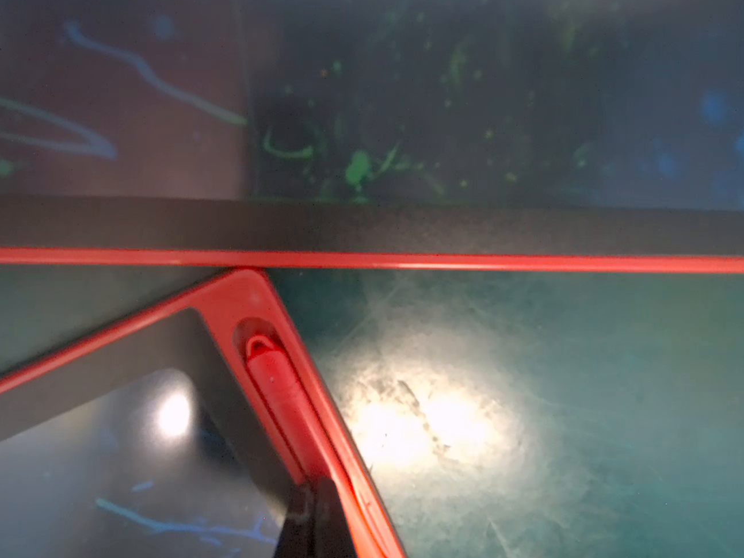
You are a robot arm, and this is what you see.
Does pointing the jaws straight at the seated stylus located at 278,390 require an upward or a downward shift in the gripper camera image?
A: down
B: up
B
